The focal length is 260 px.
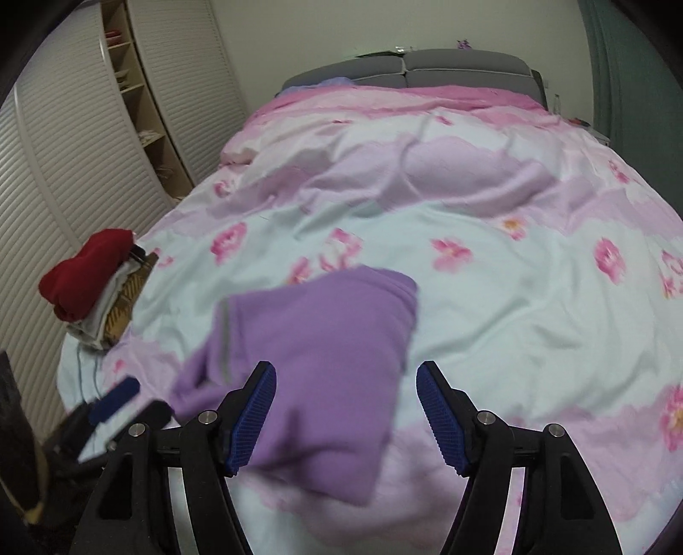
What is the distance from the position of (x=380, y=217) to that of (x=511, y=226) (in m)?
0.180

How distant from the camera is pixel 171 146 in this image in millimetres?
1231

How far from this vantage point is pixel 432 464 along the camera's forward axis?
0.175m

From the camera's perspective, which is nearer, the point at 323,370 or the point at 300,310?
the point at 323,370

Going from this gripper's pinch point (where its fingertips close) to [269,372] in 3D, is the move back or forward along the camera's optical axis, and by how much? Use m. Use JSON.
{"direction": "back", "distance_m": 0.020}

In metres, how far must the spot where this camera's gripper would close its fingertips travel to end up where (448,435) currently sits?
0.064

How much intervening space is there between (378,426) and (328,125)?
48.4 centimetres

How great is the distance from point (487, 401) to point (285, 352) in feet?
0.587

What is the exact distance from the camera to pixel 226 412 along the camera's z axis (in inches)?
3.09

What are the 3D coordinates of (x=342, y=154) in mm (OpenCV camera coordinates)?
(-3, -223, 380)

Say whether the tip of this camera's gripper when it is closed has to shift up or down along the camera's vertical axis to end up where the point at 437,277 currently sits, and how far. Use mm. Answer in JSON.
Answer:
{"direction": "up", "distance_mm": 54}

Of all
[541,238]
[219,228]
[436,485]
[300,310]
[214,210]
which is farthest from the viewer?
[214,210]

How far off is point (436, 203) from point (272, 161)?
321mm

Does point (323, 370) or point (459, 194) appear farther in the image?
point (459, 194)

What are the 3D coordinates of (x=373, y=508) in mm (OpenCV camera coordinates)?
(22, 166, 154)

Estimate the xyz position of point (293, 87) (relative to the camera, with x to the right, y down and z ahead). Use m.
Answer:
(-0.264, -1.056, 1.025)

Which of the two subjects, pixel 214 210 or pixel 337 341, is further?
pixel 214 210

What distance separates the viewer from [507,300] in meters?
0.237

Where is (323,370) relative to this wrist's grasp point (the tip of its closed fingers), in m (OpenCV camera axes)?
(-0.017, 0.020, 0.060)

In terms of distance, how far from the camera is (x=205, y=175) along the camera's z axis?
5.034 ft

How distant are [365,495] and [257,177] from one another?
1.676ft

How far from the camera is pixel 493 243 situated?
10.68 inches

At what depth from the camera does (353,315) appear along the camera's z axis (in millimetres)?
217

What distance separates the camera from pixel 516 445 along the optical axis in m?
0.061

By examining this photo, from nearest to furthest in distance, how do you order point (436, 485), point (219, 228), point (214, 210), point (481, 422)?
point (481, 422) → point (436, 485) → point (219, 228) → point (214, 210)

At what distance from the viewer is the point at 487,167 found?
0.294 meters

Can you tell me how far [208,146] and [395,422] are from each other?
2040 millimetres
